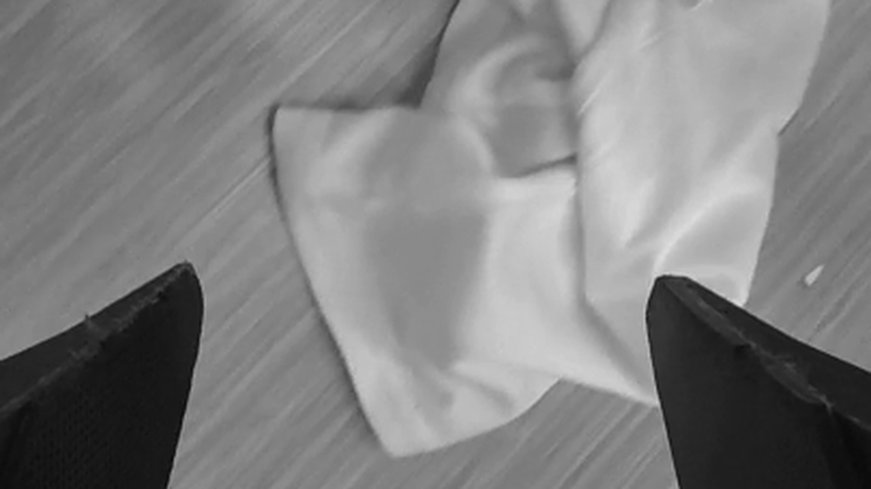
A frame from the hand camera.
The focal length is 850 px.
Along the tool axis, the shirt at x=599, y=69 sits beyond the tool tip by 117 millimetres.
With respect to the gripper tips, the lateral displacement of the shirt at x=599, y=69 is 52 millimetres to the right.
